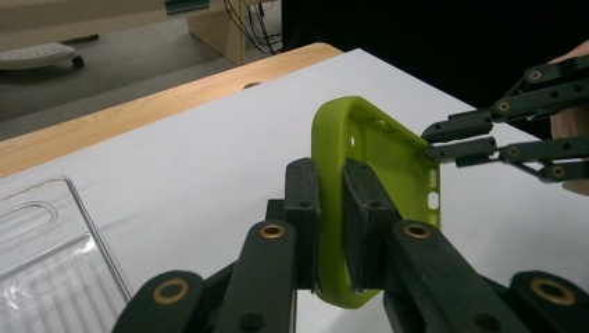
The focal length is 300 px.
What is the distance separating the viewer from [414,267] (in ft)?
0.194

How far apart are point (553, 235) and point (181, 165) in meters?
0.433

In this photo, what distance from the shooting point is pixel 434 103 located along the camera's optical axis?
1.662 ft

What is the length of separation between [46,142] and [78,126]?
0.137 ft

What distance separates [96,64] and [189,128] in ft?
5.258

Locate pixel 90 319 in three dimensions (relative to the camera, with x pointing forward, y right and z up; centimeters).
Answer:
(23.4, -16.0, -12.1)

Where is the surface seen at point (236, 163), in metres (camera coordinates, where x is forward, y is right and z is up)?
(0.368, -0.070, 0.003)

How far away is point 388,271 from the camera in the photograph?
7.4 centimetres

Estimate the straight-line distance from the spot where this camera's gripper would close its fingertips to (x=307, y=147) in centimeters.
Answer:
28.9

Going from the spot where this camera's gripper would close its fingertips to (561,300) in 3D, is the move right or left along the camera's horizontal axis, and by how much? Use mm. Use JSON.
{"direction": "right", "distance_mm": 37}

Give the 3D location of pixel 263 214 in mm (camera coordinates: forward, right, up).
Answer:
(319, -33, -52)

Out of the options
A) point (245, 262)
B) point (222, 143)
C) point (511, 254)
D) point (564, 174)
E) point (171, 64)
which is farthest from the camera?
point (171, 64)

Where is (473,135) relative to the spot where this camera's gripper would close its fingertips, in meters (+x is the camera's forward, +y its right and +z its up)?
(0.081, 0.105, 0.026)

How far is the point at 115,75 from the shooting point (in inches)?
61.27

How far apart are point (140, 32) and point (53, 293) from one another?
81.65 inches

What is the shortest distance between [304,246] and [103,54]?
6.697ft

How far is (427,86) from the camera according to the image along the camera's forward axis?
54.1 centimetres

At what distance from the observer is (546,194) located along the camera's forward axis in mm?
379

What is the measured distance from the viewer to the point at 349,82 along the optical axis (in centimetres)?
52.6

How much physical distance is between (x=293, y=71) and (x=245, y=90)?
0.462 ft

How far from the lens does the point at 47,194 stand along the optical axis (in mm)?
309

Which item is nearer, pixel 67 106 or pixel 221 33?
pixel 67 106

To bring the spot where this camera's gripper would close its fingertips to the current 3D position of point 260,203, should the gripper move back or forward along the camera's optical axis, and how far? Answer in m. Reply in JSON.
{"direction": "forward", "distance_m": 0.217}

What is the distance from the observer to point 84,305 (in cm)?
24.0

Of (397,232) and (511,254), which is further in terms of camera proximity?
(511,254)

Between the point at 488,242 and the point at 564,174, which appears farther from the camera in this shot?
the point at 488,242

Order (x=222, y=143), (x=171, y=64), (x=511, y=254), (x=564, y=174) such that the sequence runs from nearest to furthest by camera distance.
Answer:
(x=564, y=174) → (x=511, y=254) → (x=222, y=143) → (x=171, y=64)
